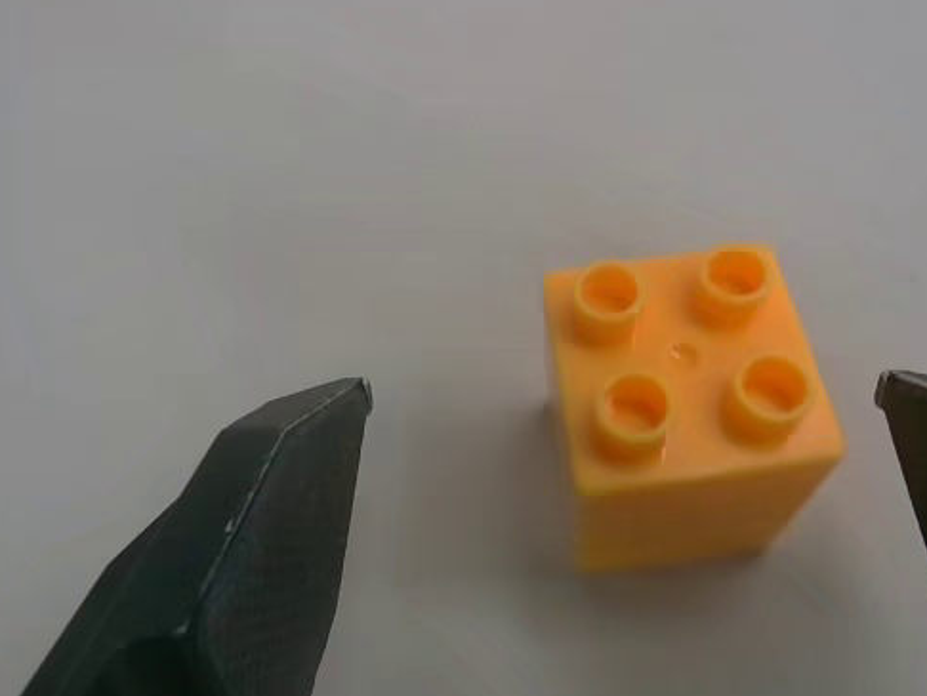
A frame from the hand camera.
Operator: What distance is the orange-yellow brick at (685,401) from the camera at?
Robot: 88 millimetres
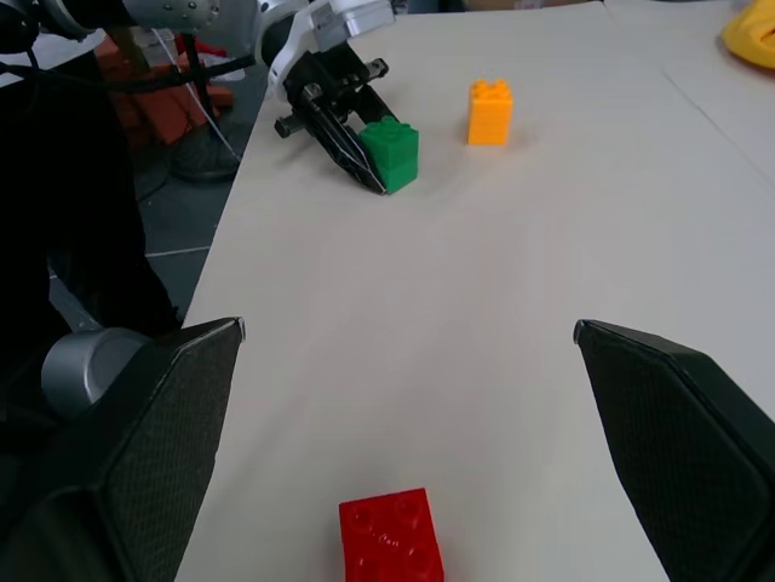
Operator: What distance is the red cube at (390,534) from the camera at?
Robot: 151 millimetres
